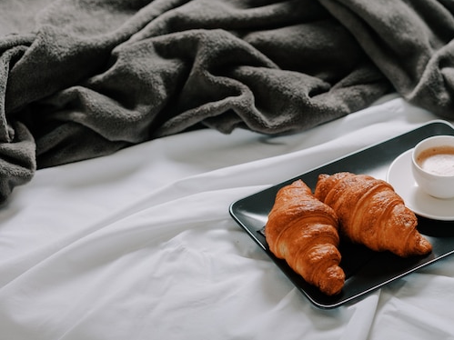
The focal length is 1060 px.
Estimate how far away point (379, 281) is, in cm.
113.6
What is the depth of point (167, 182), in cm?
131.5
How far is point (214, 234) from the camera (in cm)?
122.9
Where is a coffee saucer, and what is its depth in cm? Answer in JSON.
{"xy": [452, 206], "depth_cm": 122.4}
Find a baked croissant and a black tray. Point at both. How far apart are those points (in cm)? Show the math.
Baked croissant: at (306, 236), depth: about 112.5 cm
Black tray: at (390, 265), depth: about 115.4 cm
Gap across the image: about 9.8 cm
Depth gap = 115.4 - 112.5 = 2.9 cm
Straight-line distance = sqrt(gap across the image^2 + depth gap^2) = sqrt(9.8^2 + 2.9^2) = 10.2 cm
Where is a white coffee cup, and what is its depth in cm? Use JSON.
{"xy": [448, 165], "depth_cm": 124.2}
